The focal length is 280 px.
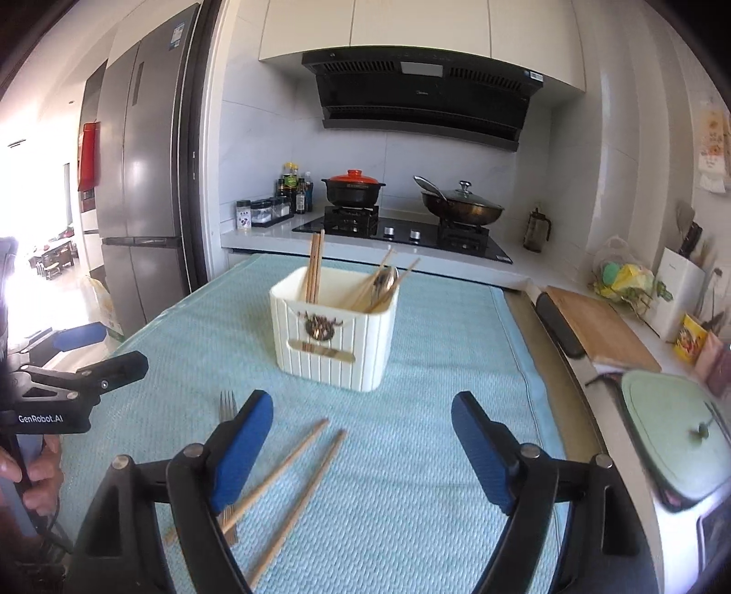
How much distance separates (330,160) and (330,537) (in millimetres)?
1408

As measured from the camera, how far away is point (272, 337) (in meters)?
0.483

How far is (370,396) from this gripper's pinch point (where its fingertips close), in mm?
262

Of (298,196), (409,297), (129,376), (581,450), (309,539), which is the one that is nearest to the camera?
(129,376)

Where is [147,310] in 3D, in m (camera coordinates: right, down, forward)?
(-1.083, -0.027, 1.124)

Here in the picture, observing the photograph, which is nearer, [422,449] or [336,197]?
[422,449]

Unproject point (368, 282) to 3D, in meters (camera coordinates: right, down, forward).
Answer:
(0.011, -0.052, 0.432)

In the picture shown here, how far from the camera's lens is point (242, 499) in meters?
0.224

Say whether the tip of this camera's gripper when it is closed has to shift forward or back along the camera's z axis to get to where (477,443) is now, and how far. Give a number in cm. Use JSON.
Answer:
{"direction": "back", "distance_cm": 4.7}

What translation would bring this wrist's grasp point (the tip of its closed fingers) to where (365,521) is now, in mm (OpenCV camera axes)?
(3, 164, 92)

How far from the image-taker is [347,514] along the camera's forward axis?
8.94 inches

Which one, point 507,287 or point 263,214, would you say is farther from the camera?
point 263,214

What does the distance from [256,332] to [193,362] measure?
0.132m

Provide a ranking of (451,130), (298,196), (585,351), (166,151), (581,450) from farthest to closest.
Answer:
(298,196) > (451,130) > (166,151) > (585,351) > (581,450)

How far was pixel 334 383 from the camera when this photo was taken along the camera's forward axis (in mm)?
386

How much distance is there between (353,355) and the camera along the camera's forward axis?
0.352 meters

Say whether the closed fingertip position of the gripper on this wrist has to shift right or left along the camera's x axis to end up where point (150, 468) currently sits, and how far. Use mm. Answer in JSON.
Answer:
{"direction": "left", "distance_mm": 65}

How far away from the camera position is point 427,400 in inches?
14.72

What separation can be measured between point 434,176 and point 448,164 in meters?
0.094

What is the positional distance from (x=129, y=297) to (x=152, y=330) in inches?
42.27

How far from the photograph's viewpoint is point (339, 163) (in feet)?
3.999

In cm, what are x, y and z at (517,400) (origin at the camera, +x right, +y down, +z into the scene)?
(24.3, 13.0, 37.3)

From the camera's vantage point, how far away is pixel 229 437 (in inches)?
3.00

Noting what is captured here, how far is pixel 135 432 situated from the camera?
10.16 inches

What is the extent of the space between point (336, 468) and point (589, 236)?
3.167 ft

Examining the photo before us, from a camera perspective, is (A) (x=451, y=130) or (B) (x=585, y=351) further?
(A) (x=451, y=130)

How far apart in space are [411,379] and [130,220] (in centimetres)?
133.5
